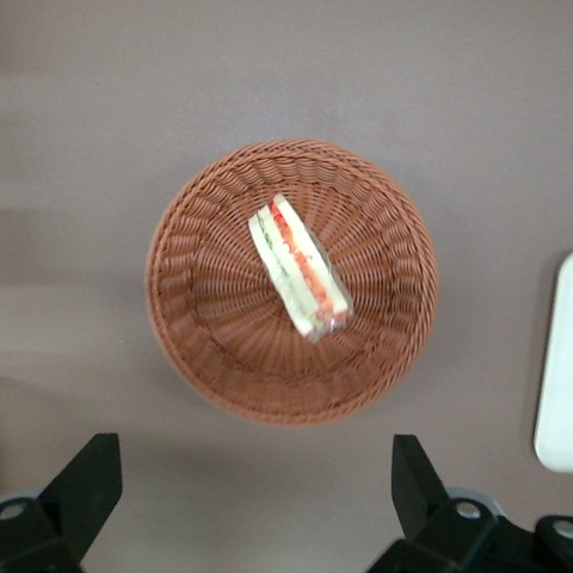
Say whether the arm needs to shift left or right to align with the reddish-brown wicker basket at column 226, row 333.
left
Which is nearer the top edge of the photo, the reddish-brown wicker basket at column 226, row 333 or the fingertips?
the reddish-brown wicker basket at column 226, row 333
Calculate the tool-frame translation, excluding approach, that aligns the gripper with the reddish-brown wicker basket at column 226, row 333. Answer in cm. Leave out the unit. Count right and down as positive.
-6.2, 5.3
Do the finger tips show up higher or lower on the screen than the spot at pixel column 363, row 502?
higher
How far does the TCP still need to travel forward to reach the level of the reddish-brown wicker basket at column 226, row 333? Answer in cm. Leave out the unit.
35.4
